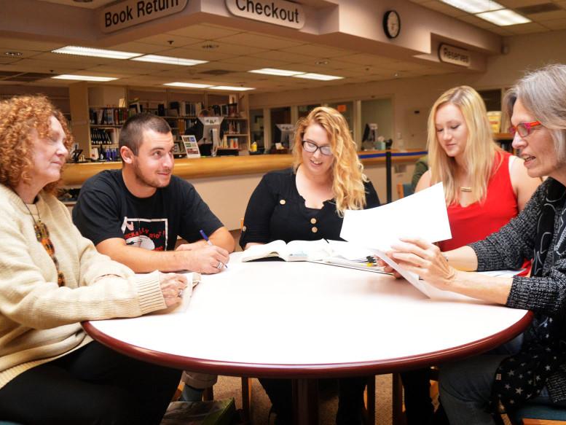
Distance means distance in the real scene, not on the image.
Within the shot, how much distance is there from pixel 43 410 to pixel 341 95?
501 inches

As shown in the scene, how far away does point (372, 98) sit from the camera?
12.8 m

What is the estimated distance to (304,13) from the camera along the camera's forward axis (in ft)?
21.6

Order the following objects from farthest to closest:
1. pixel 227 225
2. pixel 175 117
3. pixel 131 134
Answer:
1. pixel 175 117
2. pixel 227 225
3. pixel 131 134

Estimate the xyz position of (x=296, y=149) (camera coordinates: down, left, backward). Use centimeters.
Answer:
(-32, -7, -257)

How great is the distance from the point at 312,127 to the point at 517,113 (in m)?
1.15

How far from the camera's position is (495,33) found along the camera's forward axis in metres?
9.81

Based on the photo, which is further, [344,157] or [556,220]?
[344,157]

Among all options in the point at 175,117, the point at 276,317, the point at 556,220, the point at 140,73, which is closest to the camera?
the point at 276,317

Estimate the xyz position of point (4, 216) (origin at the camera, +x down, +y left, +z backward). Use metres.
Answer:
(0.01, 0.69, -1.28)

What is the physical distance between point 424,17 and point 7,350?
8.10 meters

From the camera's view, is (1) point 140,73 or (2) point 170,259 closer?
(2) point 170,259

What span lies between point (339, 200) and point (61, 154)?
4.05ft

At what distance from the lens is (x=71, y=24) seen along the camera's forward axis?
6557 mm

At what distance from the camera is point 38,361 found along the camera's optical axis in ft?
4.36

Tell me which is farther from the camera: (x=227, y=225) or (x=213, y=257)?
(x=227, y=225)

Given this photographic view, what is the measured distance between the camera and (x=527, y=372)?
126 cm

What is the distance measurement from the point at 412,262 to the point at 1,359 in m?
1.04

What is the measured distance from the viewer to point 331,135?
2.41 metres

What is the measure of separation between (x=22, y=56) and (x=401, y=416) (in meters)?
8.17

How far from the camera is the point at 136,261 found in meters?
1.82

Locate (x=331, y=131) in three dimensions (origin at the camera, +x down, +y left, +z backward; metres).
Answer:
(-0.38, -0.23, -2.41)

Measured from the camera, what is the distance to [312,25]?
22.3ft
